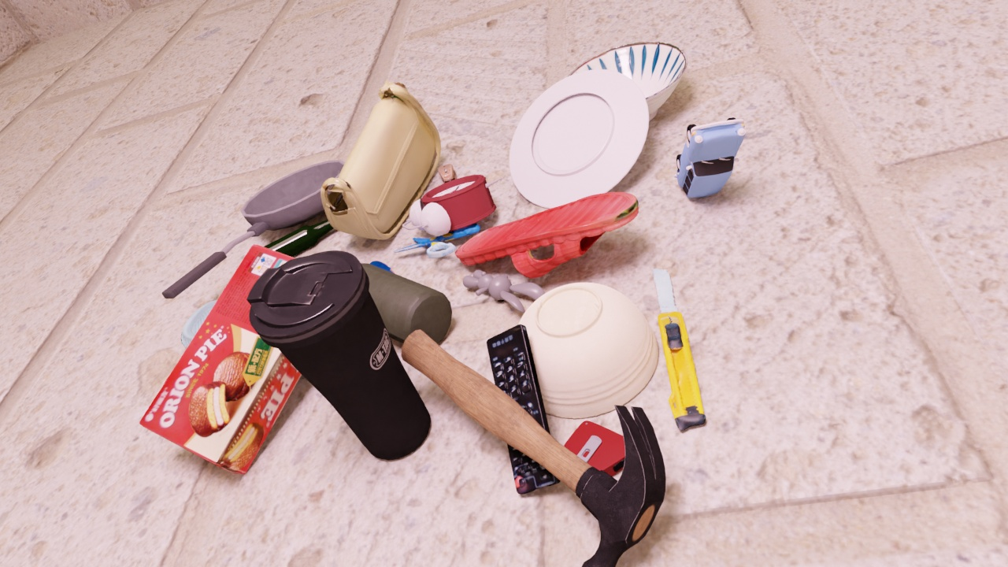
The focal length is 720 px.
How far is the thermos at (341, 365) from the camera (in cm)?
68.2
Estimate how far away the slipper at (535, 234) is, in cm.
85.2
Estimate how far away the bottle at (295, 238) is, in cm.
107.0
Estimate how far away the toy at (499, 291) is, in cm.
84.7
